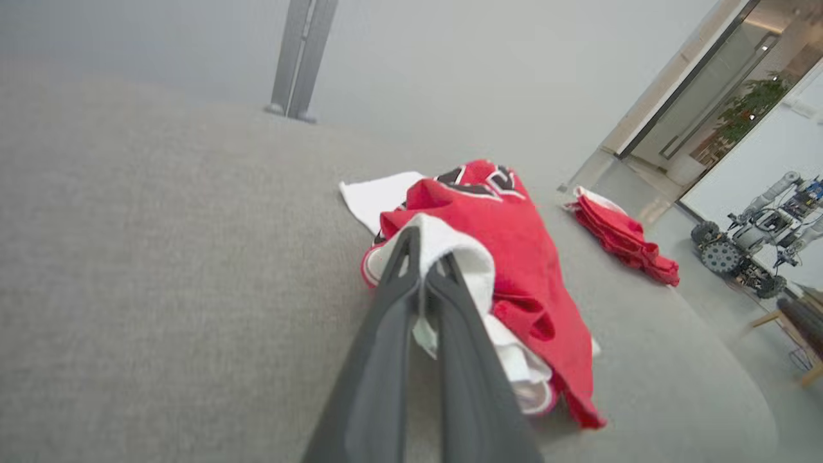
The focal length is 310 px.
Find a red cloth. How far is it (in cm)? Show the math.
Pixel: (615, 229)
Opposite edges: (578, 207), (678, 274)
Size in pixels = √((678 − 578)² + (274 − 207)²) = 120 px
Physical size ≈ 17.6 cm
Distance = focal length × physical size / size in pixels = 310 × 17.6 / 120 = 45.5 cm
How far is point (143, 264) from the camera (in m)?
0.166
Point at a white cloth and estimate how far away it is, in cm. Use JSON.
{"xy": [375, 197], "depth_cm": 30.0}
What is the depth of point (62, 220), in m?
0.163
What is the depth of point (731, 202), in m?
2.930
